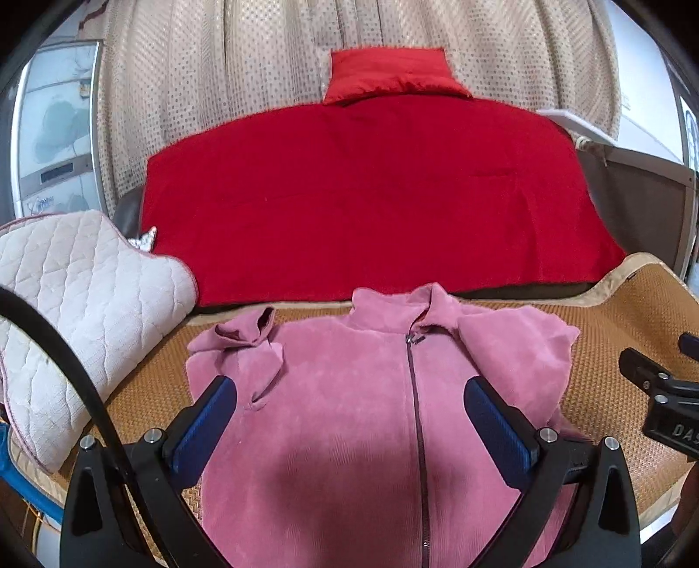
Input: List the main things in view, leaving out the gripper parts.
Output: Zip-up garment, cushion, blanket, curtain, quilted pad, woven mat
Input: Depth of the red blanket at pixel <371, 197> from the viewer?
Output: 52.9 centimetres
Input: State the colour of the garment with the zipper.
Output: Pink
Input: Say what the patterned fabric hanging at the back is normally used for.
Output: Covering a window or screening off a space
